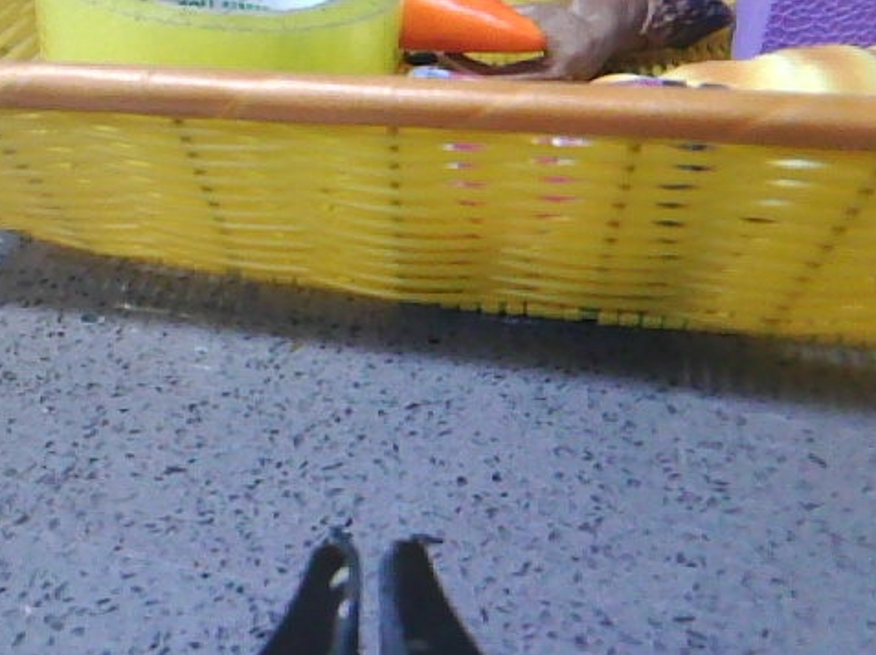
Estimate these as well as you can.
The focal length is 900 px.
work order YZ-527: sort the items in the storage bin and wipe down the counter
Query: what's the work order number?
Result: YZ-527
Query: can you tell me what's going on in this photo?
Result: a dark two-fingered gripper is over a grey speckled surface, facing a yellow woven basket that holds a roll of tape, an orange pointed item and other things.
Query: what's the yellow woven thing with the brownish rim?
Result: it's a basket.
Query: Give the distance from the end effector fingertips to the yellow basket at 373,200.
Result: 0.101 m
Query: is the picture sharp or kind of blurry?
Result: it's a bit blurry and grainy overall.
